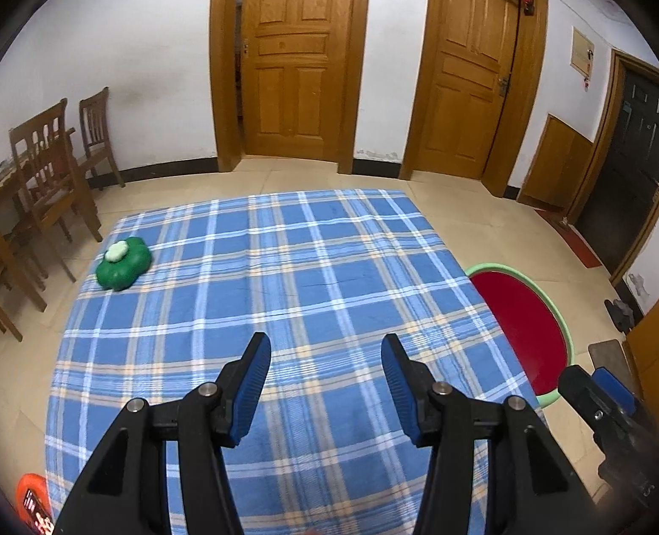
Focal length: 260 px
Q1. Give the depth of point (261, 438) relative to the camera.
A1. 17.5 cm

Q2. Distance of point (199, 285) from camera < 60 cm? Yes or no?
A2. yes

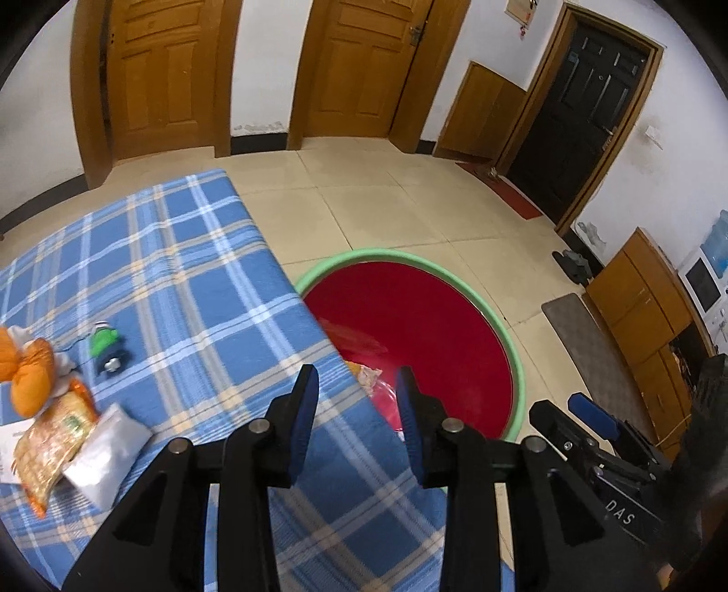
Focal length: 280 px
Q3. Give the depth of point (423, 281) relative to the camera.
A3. 31.6 cm

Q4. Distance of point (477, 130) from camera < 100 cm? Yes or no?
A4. no

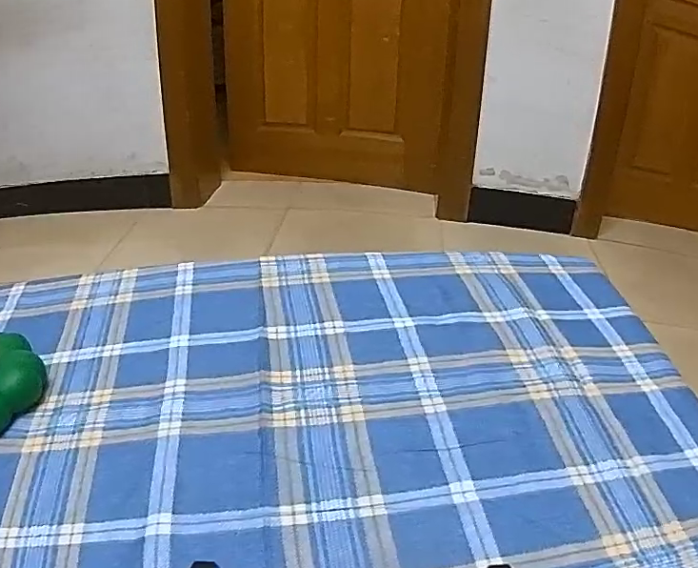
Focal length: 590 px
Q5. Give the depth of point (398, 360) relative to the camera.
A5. 36.7 cm

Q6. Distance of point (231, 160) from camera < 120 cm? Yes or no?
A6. no

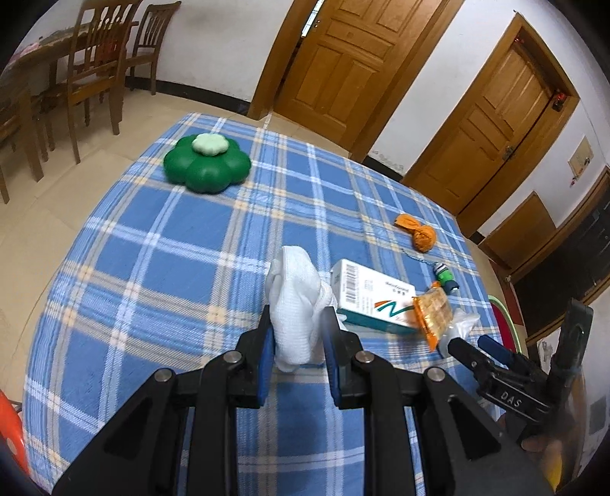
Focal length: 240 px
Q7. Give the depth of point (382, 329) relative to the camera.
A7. 19.3 cm

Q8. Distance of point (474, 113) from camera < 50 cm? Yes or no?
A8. no

